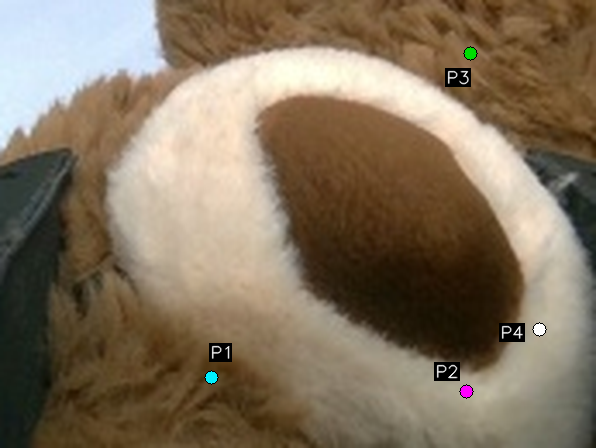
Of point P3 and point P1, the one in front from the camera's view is point P1.
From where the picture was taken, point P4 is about 8.3 cm away.
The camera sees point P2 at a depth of 8.1 cm.
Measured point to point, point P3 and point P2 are 6.7 cm apart.
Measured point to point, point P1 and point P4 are 3.5 cm apart.
